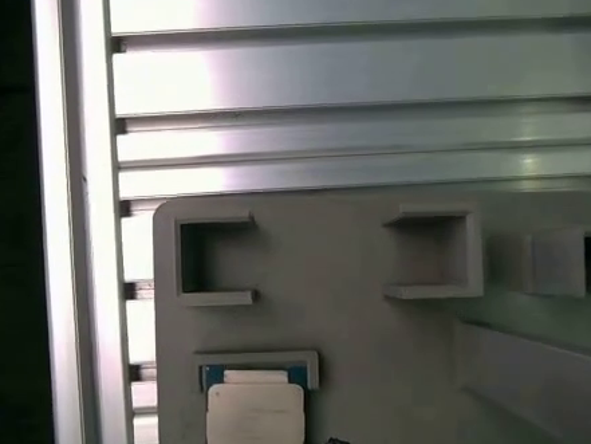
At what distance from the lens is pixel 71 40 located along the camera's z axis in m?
0.262

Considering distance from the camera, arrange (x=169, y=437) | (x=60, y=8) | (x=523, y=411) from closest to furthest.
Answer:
(x=523, y=411)
(x=169, y=437)
(x=60, y=8)

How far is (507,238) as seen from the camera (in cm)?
25.8

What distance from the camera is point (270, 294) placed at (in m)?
0.250

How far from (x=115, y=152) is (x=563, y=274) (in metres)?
0.211

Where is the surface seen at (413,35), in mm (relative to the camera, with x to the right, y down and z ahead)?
(58, -92, 272)

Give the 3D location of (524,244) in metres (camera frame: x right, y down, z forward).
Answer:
(0.110, 0.011, 0.256)

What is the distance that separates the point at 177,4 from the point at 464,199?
169 millimetres

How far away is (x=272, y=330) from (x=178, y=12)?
16.1 cm

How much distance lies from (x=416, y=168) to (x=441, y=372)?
99 mm

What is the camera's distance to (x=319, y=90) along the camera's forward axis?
265mm

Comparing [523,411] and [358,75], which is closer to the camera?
[523,411]

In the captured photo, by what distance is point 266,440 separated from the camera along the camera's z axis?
9.01 inches

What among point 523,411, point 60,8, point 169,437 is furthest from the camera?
point 60,8

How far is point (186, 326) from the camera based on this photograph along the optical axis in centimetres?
24.7

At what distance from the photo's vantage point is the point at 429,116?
267 millimetres

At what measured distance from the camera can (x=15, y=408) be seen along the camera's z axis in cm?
103.6

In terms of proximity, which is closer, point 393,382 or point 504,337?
point 504,337

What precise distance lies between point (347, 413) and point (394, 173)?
0.118 metres

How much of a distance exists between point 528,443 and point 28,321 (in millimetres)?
1041

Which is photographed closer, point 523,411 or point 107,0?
point 523,411

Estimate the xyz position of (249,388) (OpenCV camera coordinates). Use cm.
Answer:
(-2.0, 7.4, 23.1)

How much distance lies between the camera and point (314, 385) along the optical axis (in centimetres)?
23.4
